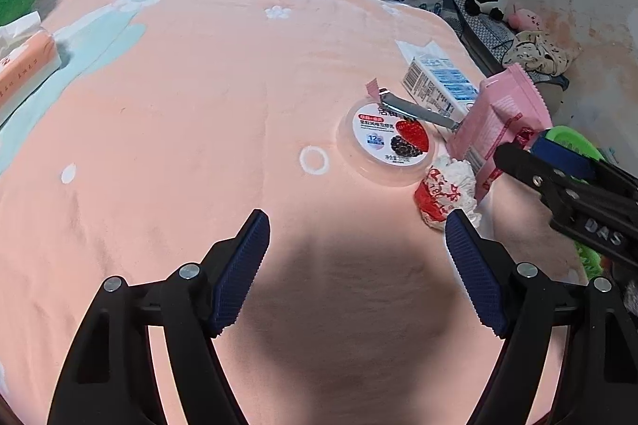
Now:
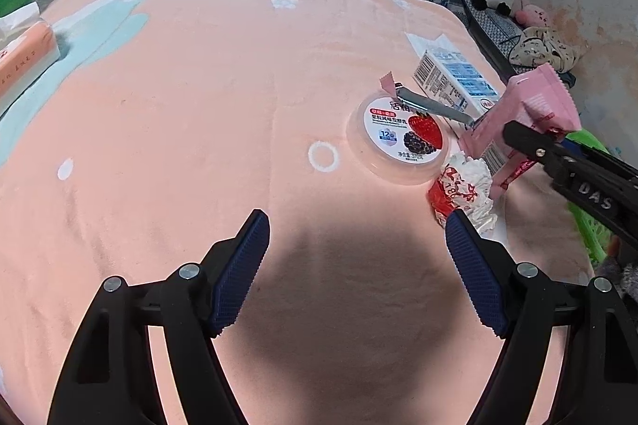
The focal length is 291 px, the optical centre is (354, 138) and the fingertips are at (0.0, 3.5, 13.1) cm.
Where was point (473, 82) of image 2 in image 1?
[460, 87]
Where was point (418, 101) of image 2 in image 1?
[401, 106]
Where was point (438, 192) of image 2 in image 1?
[423, 192]
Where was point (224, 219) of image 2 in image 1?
[215, 222]
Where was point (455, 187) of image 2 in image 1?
[439, 188]
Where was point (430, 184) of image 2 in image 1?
[416, 185]
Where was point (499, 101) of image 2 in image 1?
[474, 104]
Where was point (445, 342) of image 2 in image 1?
[443, 342]
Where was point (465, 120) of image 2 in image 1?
[448, 124]
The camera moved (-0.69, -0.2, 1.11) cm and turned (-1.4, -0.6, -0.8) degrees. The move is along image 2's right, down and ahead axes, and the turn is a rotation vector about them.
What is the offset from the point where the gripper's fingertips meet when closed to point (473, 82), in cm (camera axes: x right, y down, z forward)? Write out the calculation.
Same point in image 1: (460, 87)
Lens distortion: small
Without the rotation = (460, 87) rotated by (1.4, 0.6, 0.8) degrees = (465, 81)
Shift in x = 465 - 473 = -8 px, too small to triangulate
Depth by eye ~ 28.9 cm
Right of the camera ~ 12.7 cm
Down from the camera ~ -6.0 cm
From the fingertips = (right, down, depth) - fingertips = (12.7, -6.0, 28.9) - (0.0, 3.5, 13.1) = (12.7, -9.5, 15.8) cm
Between the fingers? no
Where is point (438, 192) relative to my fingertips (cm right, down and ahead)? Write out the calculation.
Same point in image 1: (423, 192)
Lens distortion: small
Without the rotation = (423, 192) rotated by (1.4, 0.6, 0.8) degrees = (425, 186)
Shift in x = 425 - 438 = -13 px
Pixels from centre = 425 - 354 = 71 px
Depth = (focal length * move right - pixels from centre * move ahead) / shift = (291 * (-0.69) - 71 * 1.11) / (-13) = (-200.79 - 78.81) / (-13) = -279.6 / (-13) = 21.5 cm
Right of the camera ~ 6.4 cm
Down from the camera ~ 4.1 cm
From the fingertips = (right, down, depth) - fingertips = (6.4, 4.1, 21.5) - (0.0, 3.5, 13.1) = (6.4, 0.6, 8.4) cm
Between the fingers? no
